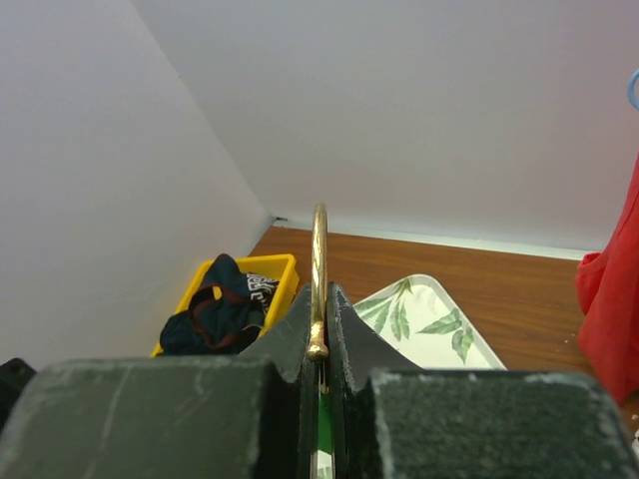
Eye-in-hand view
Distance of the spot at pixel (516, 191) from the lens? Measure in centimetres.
62.0
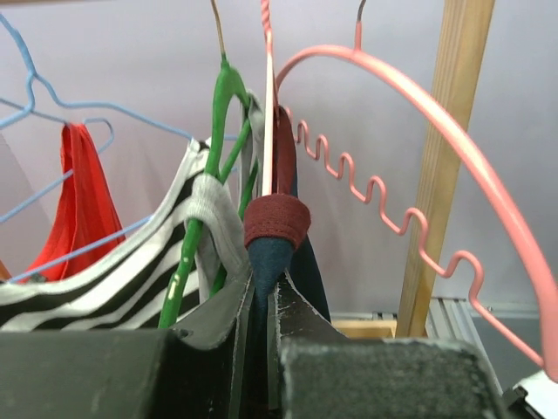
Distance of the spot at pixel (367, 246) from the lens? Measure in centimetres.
62.7
